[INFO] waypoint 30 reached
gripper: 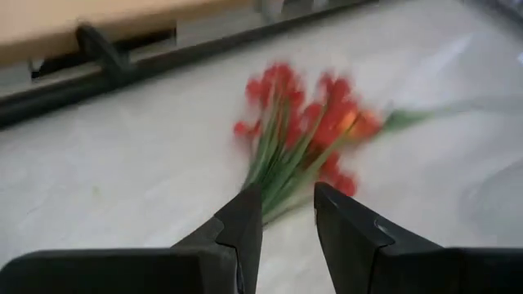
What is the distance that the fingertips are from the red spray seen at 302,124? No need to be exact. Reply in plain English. 0.18 metres.
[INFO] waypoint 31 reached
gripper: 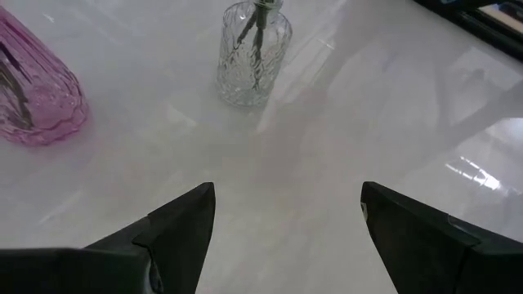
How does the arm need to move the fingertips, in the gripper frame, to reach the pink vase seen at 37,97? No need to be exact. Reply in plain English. 0.18 metres left, 0.02 metres up and 0.10 metres forward in the hand's frame.
